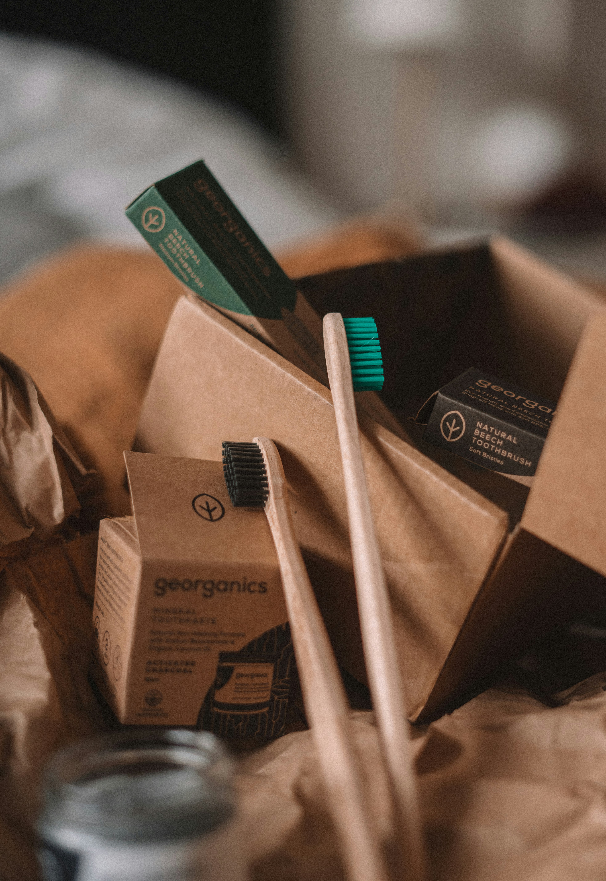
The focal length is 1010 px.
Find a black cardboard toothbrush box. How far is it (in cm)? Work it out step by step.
Location: (489, 422)
Edge pixels: (425, 403), (543, 440)
Span in pixels = √((543 − 425)² + (440 − 403)²) = 124 px
True span ≈ 4.6 cm
Depth = focal length × true span ÷ span in pixels = 1010 × 4.6 ÷ 124 = 37.5 cm
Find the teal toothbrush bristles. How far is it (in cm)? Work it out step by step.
Location: (365, 354)
Edge pixels: (358, 318), (371, 390)
Span in pixels = √((371 − 358)² + (390 − 318)²) = 73 px
True span ≈ 2.8 cm
Depth = focal length × true span ÷ span in pixels = 1010 × 2.8 ÷ 73 = 38.7 cm
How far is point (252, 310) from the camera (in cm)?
41.2
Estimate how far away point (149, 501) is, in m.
0.362
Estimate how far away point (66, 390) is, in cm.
50.6
